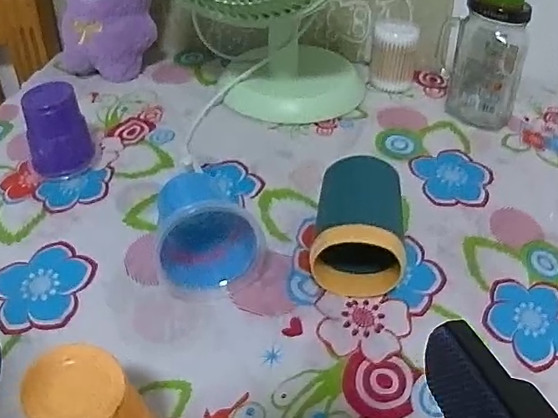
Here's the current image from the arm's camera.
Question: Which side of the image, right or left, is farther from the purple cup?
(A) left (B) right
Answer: (B) right

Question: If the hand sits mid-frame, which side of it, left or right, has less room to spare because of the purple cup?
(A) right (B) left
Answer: (B) left

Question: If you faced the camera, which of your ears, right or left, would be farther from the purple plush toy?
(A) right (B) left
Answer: (B) left

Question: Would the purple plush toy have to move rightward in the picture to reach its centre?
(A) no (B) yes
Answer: (B) yes

